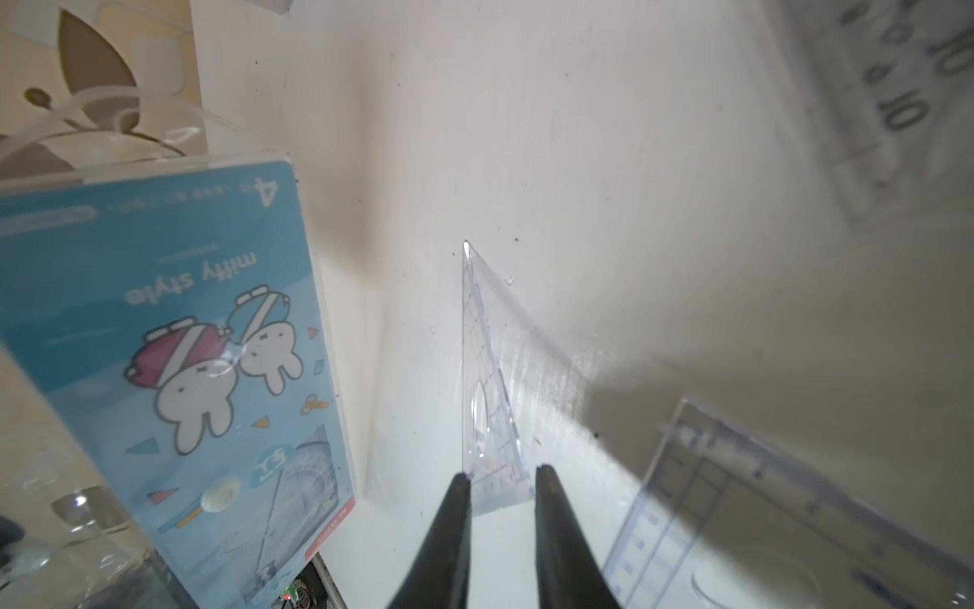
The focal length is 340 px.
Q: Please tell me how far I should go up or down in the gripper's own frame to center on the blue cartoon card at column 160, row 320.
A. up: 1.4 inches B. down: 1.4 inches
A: A
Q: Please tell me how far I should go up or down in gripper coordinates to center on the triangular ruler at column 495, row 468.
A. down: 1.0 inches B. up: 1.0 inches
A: A
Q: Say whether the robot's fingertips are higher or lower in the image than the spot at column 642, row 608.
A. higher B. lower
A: A
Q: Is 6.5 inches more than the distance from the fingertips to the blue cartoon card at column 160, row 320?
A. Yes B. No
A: A
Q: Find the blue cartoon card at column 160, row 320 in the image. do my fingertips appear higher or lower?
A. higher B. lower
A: B
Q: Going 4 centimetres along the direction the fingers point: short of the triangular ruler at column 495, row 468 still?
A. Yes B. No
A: B
